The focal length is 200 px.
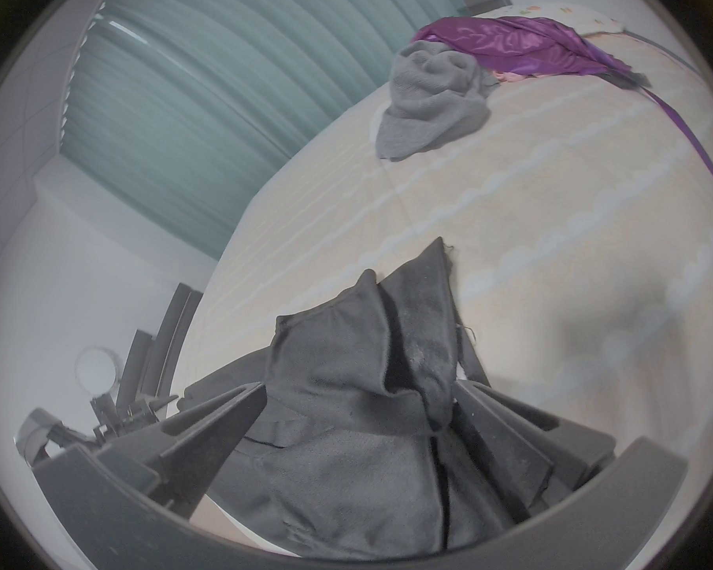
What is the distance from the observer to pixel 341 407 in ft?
0.440

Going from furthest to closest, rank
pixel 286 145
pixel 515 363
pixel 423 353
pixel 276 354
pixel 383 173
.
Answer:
pixel 286 145
pixel 383 173
pixel 276 354
pixel 423 353
pixel 515 363

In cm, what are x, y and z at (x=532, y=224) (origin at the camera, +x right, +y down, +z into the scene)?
(12.5, -4.3, 11.4)

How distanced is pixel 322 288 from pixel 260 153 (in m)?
1.536

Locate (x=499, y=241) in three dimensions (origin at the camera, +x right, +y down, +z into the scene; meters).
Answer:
(0.103, -0.032, 0.127)

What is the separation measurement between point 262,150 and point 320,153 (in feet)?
3.179

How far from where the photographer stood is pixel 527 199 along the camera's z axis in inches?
4.82

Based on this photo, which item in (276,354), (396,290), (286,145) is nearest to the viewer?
(396,290)

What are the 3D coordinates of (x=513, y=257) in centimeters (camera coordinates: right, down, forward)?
(10.6, -1.9, 11.7)

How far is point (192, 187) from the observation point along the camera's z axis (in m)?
1.387

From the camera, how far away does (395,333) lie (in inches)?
5.45

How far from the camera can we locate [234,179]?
139.1 centimetres

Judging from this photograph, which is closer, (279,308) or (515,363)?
(515,363)

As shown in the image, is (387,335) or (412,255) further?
(412,255)

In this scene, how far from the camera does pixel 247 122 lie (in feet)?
3.430

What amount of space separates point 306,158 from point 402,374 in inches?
33.53

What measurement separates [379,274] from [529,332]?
12.8cm

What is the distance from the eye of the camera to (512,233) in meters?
0.122

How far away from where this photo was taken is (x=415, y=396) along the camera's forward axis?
11.1cm

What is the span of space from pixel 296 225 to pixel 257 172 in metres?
1.384

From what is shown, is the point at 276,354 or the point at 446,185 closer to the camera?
the point at 446,185

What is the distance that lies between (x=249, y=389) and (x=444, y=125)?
0.993 ft

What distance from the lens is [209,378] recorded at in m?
0.308
